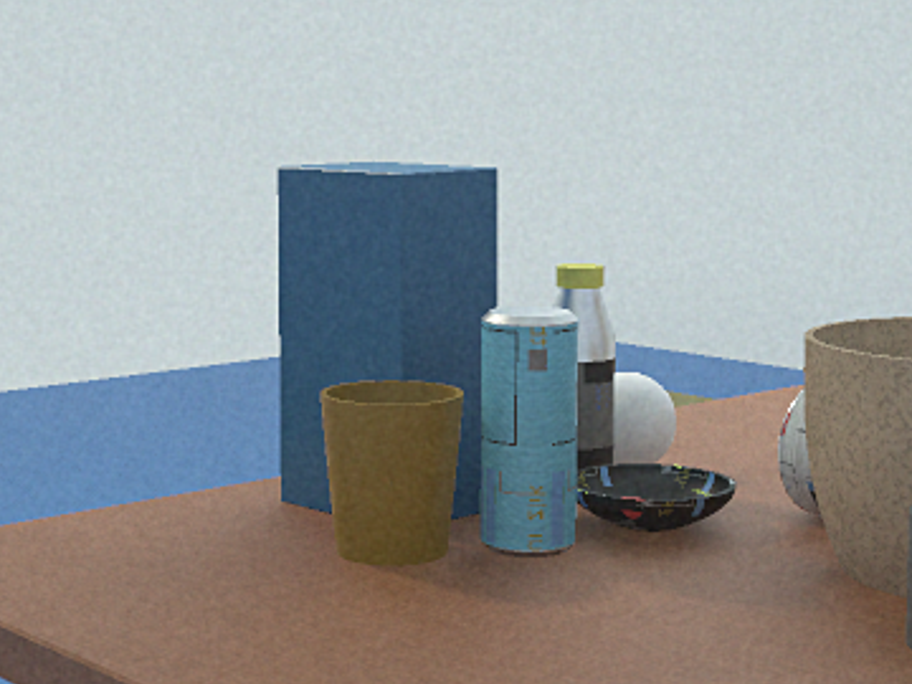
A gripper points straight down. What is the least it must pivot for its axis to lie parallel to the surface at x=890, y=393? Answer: 1°
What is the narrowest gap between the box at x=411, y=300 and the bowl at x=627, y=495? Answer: 5 centimetres
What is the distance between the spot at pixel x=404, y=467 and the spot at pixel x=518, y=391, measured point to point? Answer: 8 centimetres
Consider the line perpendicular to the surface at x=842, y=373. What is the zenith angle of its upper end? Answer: 90°
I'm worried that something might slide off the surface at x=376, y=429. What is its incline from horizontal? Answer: 85°
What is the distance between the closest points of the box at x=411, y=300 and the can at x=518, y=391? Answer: 5 centimetres
